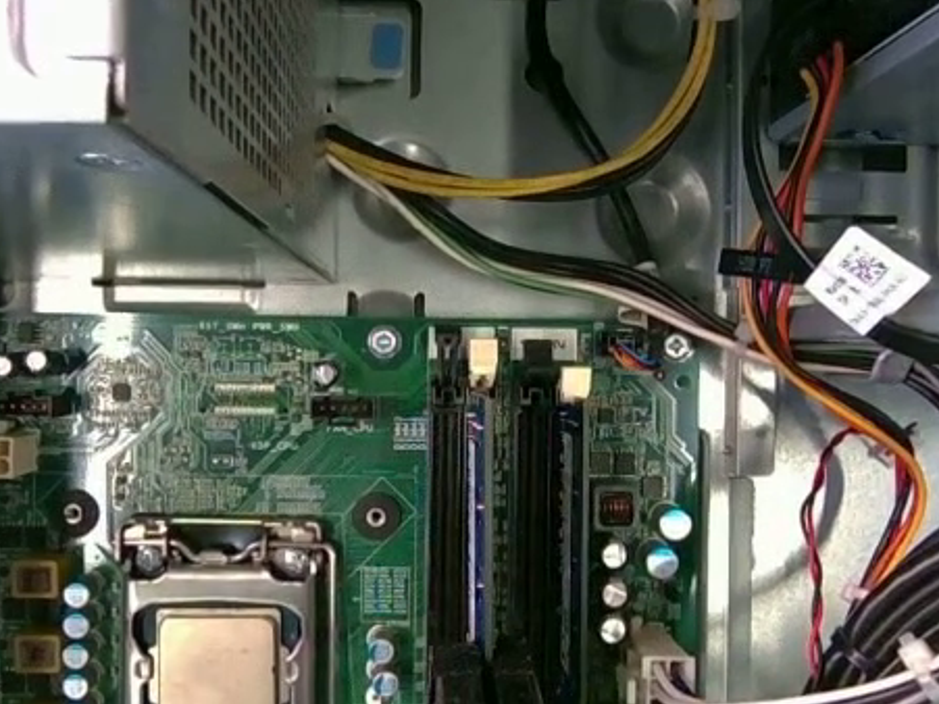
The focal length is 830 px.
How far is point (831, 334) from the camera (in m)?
0.185
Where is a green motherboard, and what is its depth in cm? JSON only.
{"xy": [275, 409], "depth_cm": 20.4}
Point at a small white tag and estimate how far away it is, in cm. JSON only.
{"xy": [867, 282], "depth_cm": 12.7}
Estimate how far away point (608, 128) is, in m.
0.214
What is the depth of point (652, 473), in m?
0.204
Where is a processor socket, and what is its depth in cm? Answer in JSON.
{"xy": [217, 667], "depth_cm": 19.7}
